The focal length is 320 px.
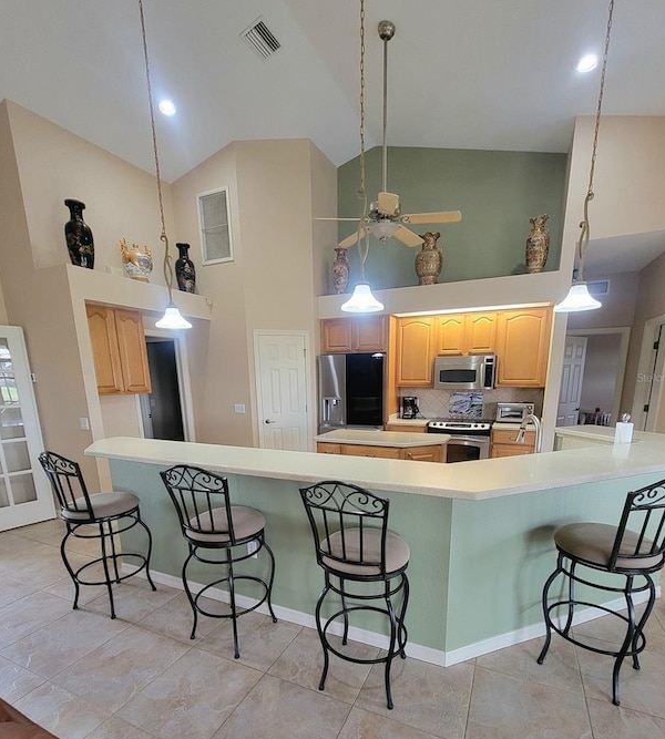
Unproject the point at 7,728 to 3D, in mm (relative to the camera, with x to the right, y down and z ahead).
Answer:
(-874, 966, 849)

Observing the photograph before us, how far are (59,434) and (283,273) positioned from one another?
2.99 m

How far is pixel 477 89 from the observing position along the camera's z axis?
3.11 m

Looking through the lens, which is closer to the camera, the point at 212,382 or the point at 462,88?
the point at 462,88

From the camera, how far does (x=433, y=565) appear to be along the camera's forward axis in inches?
63.3

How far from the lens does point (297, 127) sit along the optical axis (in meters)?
3.86

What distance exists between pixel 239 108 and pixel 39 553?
4726 mm

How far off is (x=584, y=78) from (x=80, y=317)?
193 inches

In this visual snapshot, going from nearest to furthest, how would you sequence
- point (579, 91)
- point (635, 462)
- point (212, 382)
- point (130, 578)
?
point (635, 462)
point (130, 578)
point (579, 91)
point (212, 382)

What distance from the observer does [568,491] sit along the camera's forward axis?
1.75 m

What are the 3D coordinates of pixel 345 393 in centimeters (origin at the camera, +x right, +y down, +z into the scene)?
(17, 33, 423)

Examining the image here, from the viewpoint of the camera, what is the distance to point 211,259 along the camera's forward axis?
4255 millimetres

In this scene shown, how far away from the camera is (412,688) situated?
152 cm

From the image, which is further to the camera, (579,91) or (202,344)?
(202,344)

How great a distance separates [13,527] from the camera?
3.20m

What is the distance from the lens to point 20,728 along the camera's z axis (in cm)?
85

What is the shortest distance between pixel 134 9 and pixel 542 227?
4122 millimetres

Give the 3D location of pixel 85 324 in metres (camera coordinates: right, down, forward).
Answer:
(-2.28, -0.41, 3.01)

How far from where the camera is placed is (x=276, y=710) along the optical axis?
144 centimetres

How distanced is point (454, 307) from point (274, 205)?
2.53m

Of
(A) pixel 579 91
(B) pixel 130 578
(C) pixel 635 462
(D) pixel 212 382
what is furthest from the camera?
(D) pixel 212 382

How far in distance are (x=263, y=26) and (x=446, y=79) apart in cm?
166

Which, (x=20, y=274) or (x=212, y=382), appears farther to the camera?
(x=212, y=382)
